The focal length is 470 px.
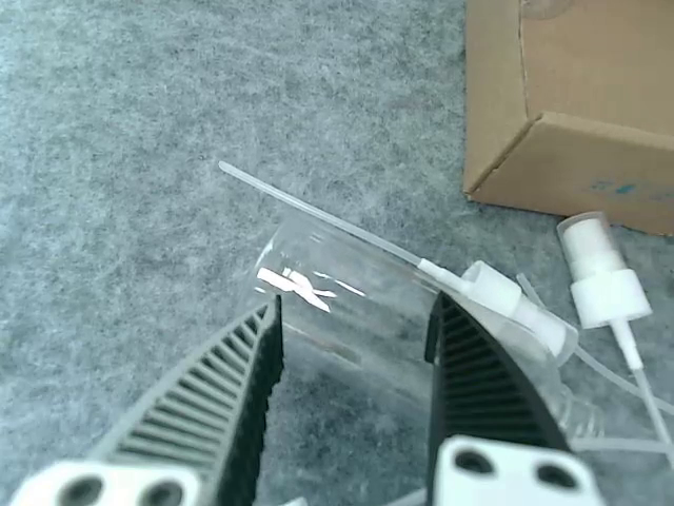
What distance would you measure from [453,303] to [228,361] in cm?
6.1

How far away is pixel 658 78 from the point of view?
0.850ft

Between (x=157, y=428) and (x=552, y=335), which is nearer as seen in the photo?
(x=157, y=428)

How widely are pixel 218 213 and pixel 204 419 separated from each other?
11.1cm

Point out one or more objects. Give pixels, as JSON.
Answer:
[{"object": "clear bottle", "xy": [349, 294]}]

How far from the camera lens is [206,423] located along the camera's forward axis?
85 mm

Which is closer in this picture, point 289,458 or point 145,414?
point 145,414

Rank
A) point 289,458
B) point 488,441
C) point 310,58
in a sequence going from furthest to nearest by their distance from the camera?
point 310,58 → point 289,458 → point 488,441

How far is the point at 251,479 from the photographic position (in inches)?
3.68

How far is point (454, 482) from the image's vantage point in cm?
6.7

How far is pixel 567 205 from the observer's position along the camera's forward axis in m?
0.200

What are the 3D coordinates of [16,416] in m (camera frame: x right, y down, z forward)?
(-0.103, 0.051, 0.153)

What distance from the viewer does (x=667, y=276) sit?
0.662 ft

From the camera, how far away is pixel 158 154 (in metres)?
0.192

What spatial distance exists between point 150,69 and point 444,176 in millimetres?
138

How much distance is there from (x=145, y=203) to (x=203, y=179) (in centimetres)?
2.4

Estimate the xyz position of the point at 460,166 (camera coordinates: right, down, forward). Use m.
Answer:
(0.056, -0.042, 0.214)

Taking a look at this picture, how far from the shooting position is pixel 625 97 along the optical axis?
9.86 inches
